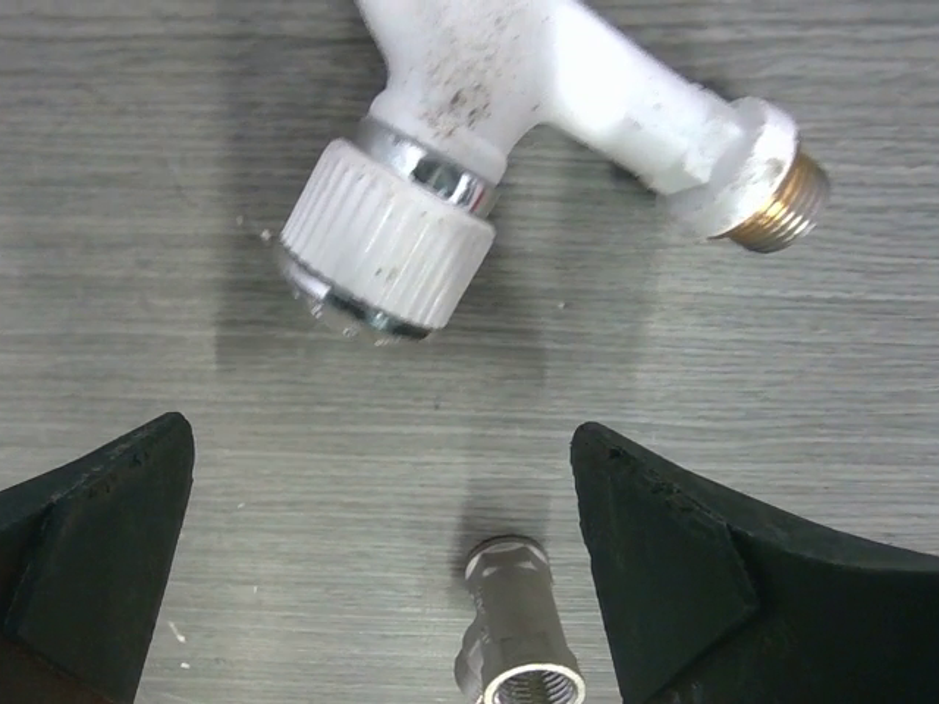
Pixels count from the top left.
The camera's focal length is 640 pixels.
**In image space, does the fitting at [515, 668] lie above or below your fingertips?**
below

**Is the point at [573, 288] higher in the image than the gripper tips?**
yes

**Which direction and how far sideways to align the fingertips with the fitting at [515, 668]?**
right: 3.4 centimeters

